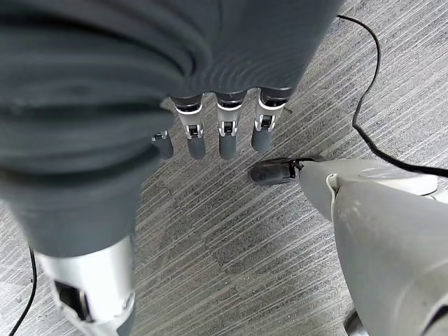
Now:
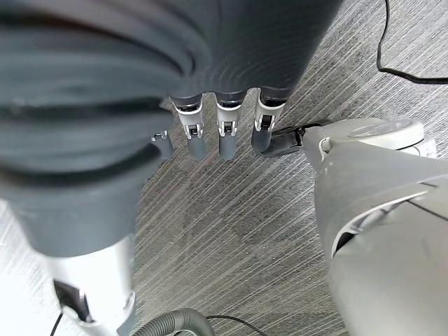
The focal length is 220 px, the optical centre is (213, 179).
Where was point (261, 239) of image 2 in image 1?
[242, 269]
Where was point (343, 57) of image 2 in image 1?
[339, 99]
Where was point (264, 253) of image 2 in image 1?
[244, 284]
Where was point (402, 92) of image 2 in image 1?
[391, 140]
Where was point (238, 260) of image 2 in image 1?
[215, 290]
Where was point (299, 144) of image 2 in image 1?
[292, 176]
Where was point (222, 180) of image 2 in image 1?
[208, 203]
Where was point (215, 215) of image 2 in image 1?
[196, 238]
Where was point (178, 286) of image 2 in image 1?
[144, 315]
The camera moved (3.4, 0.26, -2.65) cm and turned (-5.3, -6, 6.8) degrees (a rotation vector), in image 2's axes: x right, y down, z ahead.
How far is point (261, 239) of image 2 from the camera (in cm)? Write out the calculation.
Match in image 1: (242, 269)
Lens distortion: small
Without the rotation = (242, 269) rotated by (5.3, 6, -6.8) degrees = (274, 242)
Shift in x = 274 - 261 = 13 px
Pixels from centre = 274 - 213 = 61 px
Depth = (focal length * move right - pixels from centre * move ahead) / shift = (220 * 3.4 - 61 * (-2.65)) / 13 = (748 - (-161.65)) / 13 = 909.65 / 13 = 70.0 cm
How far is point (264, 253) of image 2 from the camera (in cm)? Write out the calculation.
Match in image 1: (244, 284)
Lens distortion: small
Without the rotation = (244, 284) rotated by (5.3, 6, -6.8) degrees = (277, 256)
Shift in x = 277 - 264 = 13 px
Pixels from centre = 277 - 213 = 64 px
Depth = (focal length * move right - pixels from centre * move ahead) / shift = (220 * 3.4 - 64 * (-2.65)) / 13 = (748 - (-169.6)) / 13 = 917.6 / 13 = 70.6 cm
